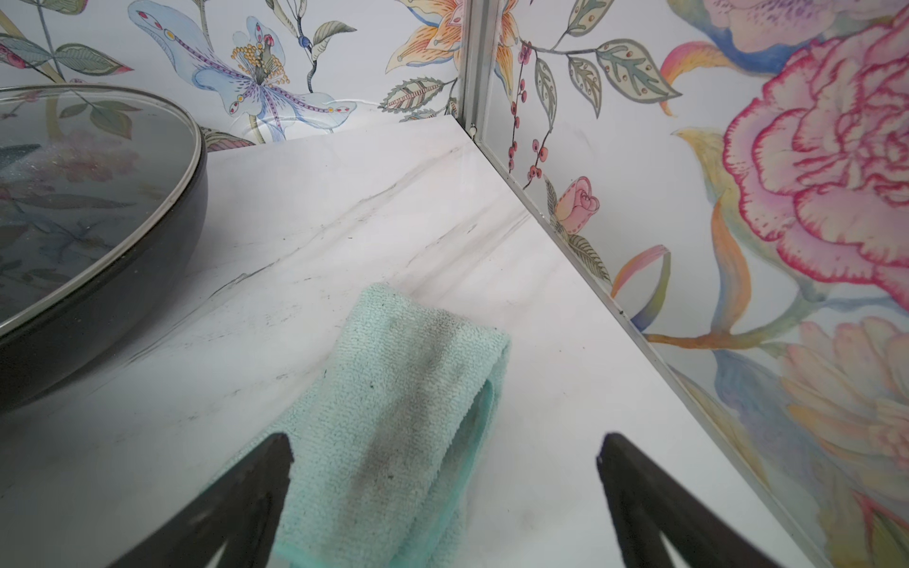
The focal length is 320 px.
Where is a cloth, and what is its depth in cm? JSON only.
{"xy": [386, 429], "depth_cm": 16.8}
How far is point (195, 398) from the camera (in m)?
0.21
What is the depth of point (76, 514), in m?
0.17
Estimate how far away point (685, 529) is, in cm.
6.4
